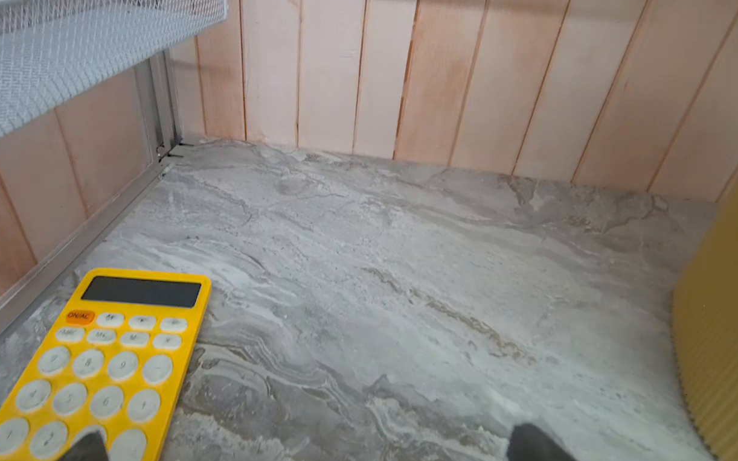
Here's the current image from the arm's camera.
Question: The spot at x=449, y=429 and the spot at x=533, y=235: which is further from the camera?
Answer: spot at x=533, y=235

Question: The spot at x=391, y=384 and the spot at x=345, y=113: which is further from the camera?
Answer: spot at x=345, y=113

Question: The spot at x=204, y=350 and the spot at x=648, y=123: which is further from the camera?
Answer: spot at x=648, y=123

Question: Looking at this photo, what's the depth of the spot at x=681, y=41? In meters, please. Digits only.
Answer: 0.424

